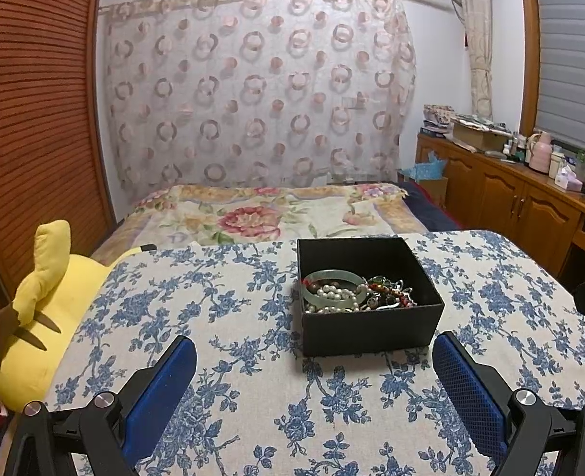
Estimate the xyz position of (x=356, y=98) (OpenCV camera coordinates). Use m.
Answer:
(0.455, -1.040, 1.976)

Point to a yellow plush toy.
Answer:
(40, 325)

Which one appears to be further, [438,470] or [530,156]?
[530,156]

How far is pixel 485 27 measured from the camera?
1417 millimetres

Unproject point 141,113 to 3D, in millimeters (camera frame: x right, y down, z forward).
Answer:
(-1107, -911, 1809)

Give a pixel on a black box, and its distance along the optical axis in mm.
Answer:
(366, 299), 299 mm

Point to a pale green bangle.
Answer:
(333, 286)

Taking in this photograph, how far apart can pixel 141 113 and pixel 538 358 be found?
7.685ft

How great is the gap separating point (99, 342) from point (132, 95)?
2095 mm

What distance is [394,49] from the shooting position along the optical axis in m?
1.80

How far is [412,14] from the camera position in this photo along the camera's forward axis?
1679mm

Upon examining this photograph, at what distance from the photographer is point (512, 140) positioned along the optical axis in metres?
1.46

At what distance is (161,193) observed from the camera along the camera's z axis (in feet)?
4.40

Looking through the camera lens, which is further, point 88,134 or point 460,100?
point 460,100

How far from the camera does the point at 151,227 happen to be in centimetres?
107.3

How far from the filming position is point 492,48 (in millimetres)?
1507

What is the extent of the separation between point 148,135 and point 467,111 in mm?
2468

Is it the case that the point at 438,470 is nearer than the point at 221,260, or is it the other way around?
the point at 438,470

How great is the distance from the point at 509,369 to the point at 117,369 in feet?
1.30

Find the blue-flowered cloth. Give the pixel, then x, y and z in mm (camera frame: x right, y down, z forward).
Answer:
[268,431], at (-21, 147, 191)

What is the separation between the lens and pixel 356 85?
6.332 ft
